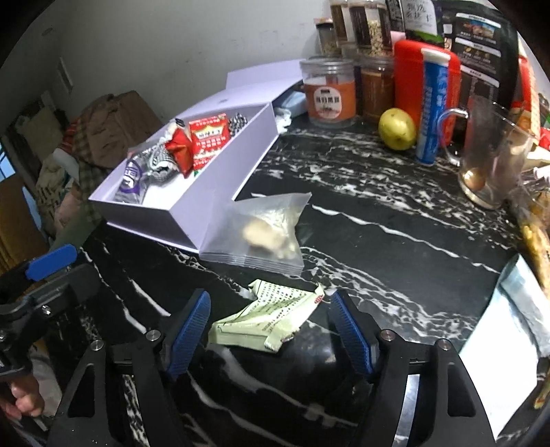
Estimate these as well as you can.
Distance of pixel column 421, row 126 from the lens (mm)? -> Somewhere near 177 millimetres.
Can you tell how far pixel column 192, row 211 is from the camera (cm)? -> Estimated at 17.5 centimetres.
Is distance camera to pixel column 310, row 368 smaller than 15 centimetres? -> yes
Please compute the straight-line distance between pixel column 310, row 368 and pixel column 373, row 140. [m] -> roughly 0.289 metres
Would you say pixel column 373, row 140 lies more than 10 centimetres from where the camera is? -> yes
